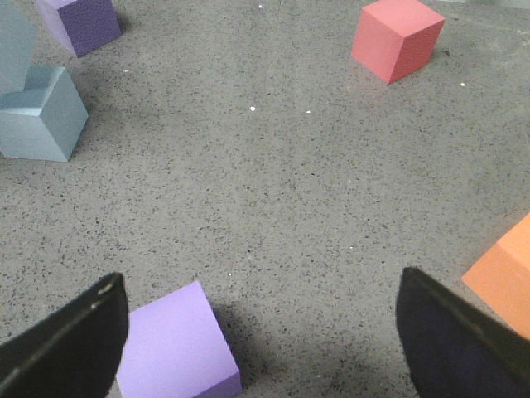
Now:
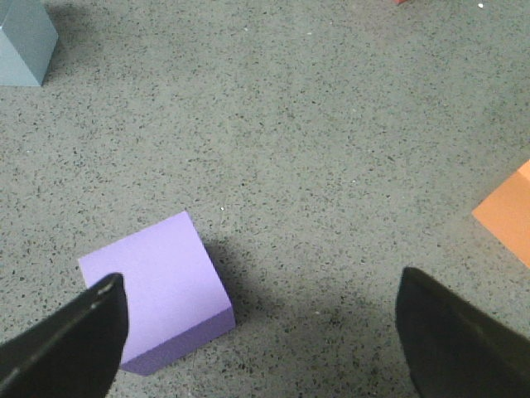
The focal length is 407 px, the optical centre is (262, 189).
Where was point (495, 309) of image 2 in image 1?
hidden
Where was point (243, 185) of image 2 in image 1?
[249, 251]
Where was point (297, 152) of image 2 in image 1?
[299, 220]
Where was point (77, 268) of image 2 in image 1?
hidden
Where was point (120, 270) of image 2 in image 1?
[138, 337]
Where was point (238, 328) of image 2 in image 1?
[244, 392]
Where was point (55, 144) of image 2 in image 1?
[80, 215]
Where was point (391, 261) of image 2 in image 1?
[387, 325]
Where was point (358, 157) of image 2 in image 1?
[355, 225]
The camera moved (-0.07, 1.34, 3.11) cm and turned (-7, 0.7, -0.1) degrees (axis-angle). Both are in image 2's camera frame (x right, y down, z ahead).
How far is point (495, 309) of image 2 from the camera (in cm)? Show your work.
Same point in image 1: hidden, so can't triangulate
Depth by eye ≈ 26.8 cm
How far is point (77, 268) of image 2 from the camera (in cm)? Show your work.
Same point in image 1: hidden, so can't triangulate
Depth by eye ≈ 27.2 cm
